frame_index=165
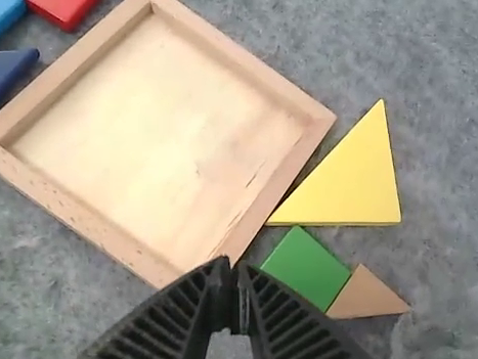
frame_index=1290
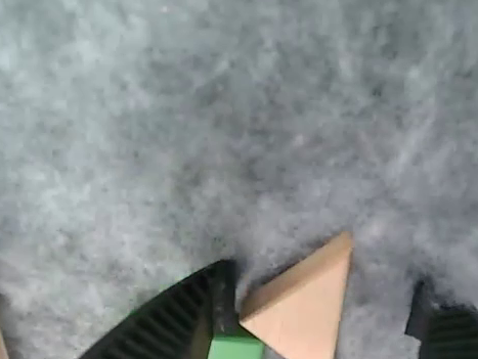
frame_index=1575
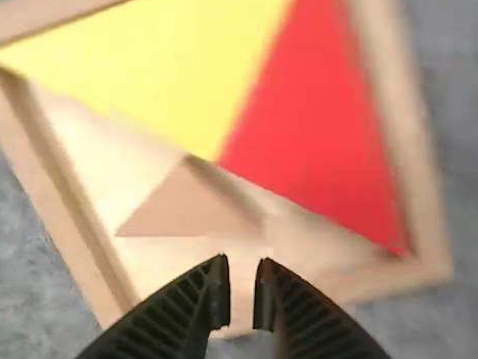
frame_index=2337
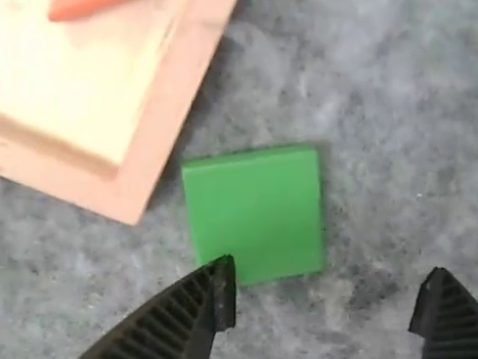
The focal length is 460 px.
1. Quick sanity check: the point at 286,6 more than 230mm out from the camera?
nope
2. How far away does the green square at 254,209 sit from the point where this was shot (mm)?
120
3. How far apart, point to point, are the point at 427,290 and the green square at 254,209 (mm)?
48
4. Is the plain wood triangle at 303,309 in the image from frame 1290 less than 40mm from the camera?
nope
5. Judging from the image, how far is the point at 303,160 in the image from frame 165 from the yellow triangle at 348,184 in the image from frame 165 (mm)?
26
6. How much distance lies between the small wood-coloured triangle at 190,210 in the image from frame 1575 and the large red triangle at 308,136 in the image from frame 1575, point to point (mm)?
45
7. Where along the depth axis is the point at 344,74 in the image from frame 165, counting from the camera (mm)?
259
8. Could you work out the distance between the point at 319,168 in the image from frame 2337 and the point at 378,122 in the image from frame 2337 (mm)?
20
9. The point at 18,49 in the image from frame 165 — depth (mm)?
228
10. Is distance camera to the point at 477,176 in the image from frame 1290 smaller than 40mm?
nope
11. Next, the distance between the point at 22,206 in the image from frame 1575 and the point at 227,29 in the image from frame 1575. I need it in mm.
90
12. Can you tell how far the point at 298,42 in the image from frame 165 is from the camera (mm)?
260
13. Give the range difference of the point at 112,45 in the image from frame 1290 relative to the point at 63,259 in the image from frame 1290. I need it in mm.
-23
